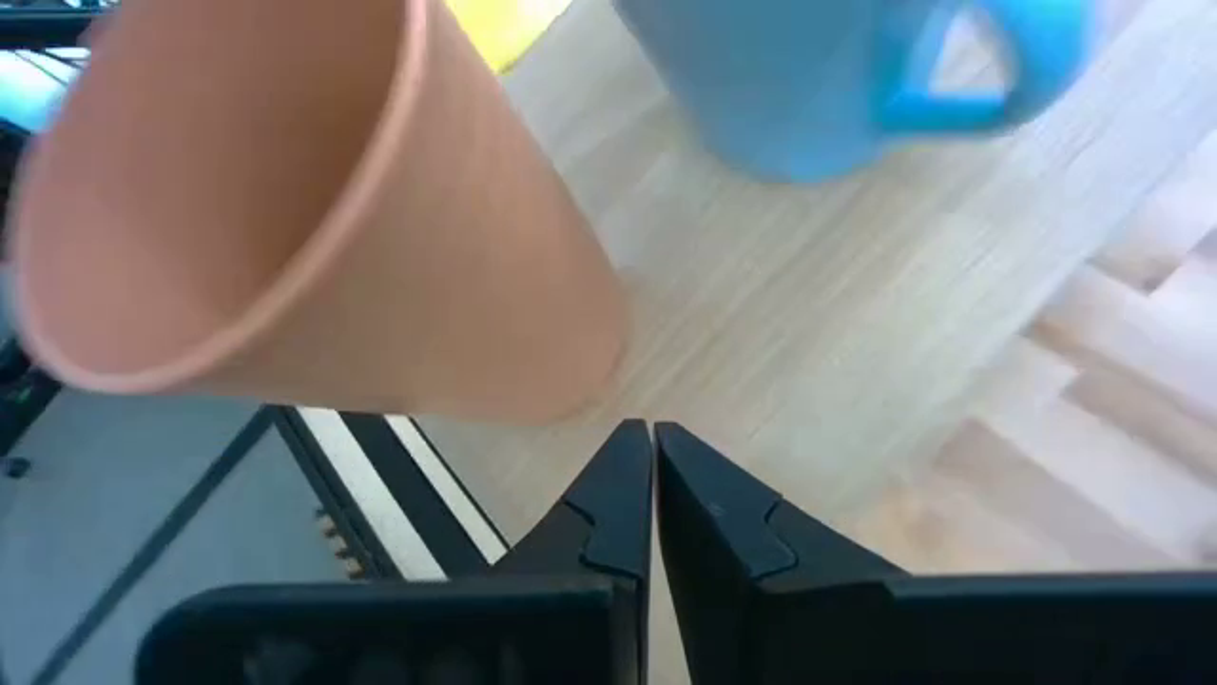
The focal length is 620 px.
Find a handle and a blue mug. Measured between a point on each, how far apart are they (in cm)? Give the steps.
Handle: pixel (1050, 63), depth ≈ 10.6 cm
Blue mug: pixel (795, 75), depth ≈ 13.5 cm
Offset in the image plane ≈ 3.7 cm
Depth offset = 13.5 - 10.6 = 2.9 cm
Distance = √(offset in the image plane² + depth offset²) = √(3.7² + 2.9²) = 4.7 cm
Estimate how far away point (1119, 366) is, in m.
0.149
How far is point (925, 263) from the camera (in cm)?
16.7
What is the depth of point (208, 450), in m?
1.615
